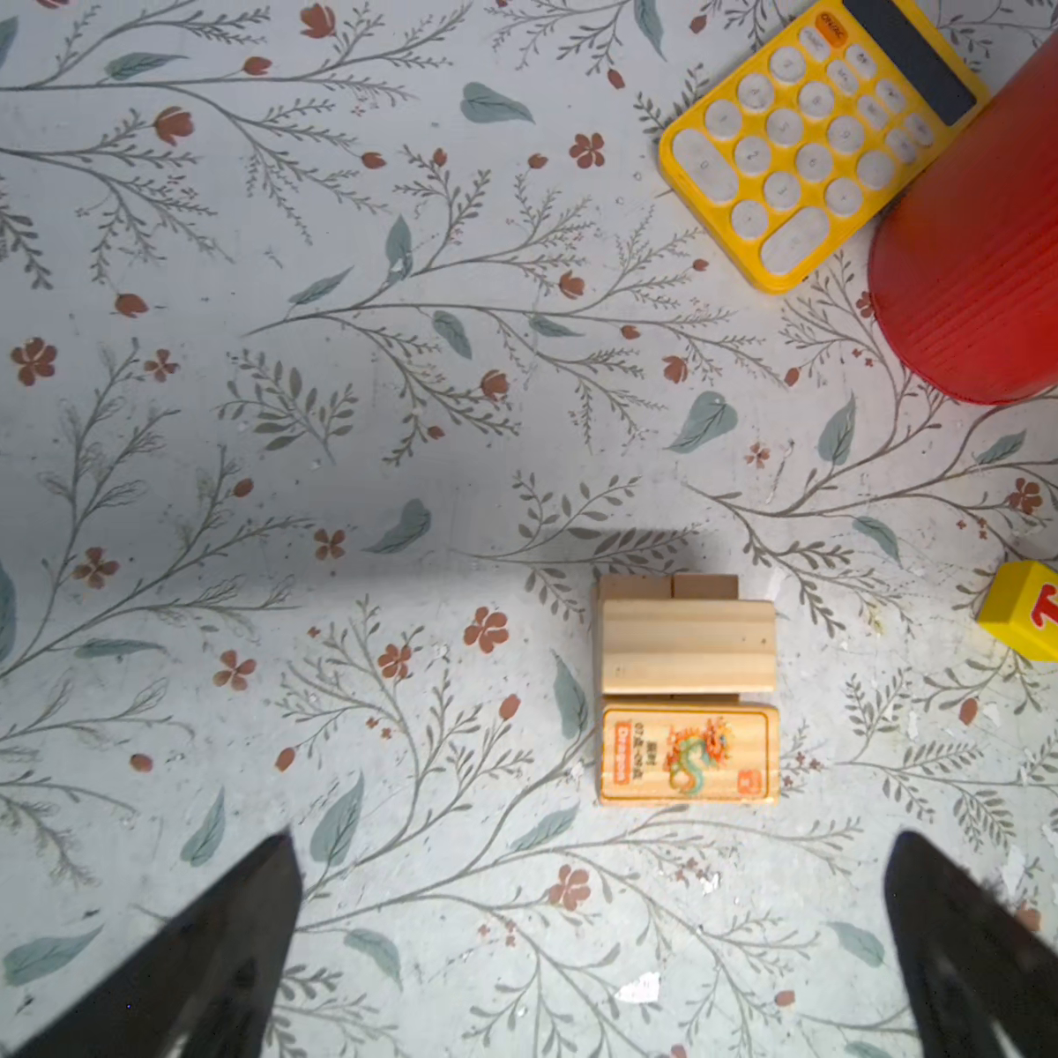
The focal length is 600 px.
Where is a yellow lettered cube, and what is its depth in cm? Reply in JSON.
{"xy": [1034, 611], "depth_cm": 24.0}
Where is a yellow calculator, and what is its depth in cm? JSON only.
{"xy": [793, 152], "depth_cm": 26.2}
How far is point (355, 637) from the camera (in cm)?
22.8
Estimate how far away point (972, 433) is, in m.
0.269
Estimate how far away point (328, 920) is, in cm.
21.5
